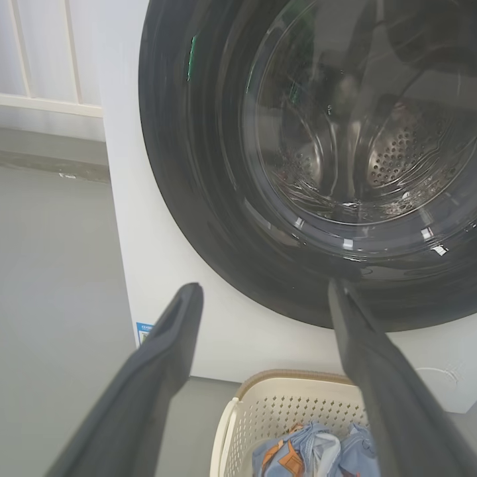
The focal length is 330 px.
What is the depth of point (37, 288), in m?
0.729
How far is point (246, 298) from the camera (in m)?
0.459
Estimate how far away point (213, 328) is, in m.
0.495
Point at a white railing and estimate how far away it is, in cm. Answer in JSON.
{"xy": [79, 110], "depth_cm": 121.5}
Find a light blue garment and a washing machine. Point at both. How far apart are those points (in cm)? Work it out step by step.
Light blue garment: at (315, 441), depth ≈ 42.9 cm
Washing machine: at (391, 144), depth ≈ 37.4 cm
Offset in the image plane ≈ 38.1 cm
Depth offset = 42.9 - 37.4 = 5.5 cm
Distance = √(offset in the image plane² + depth offset²) = √(38.1² + 5.5²) = 38.5 cm
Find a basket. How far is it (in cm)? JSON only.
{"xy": [282, 398], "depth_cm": 47.7}
